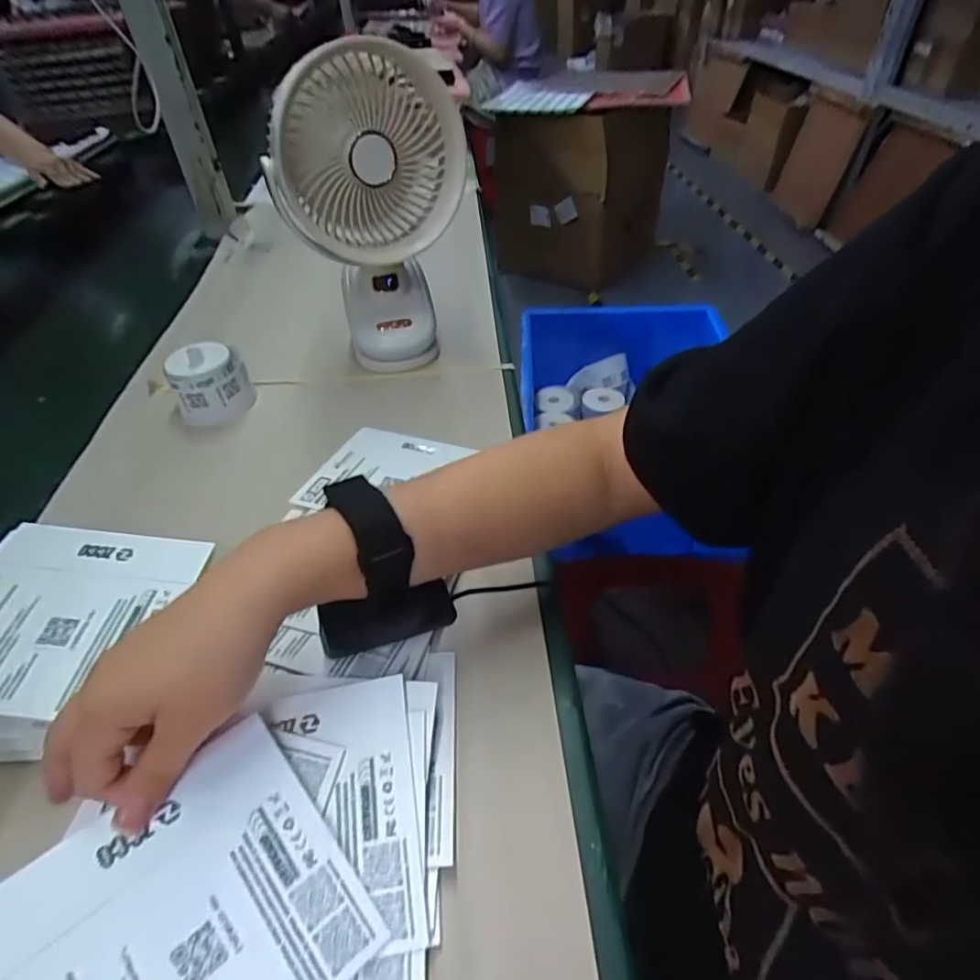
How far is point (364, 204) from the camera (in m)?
0.460
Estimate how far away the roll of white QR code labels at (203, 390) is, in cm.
51.7
